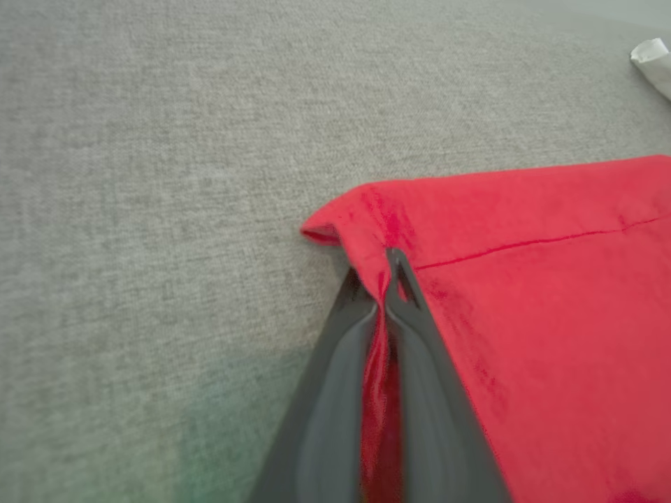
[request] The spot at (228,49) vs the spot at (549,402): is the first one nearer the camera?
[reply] no
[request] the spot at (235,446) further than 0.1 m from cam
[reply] no
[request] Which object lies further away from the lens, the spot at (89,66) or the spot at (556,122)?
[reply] spot at (556,122)
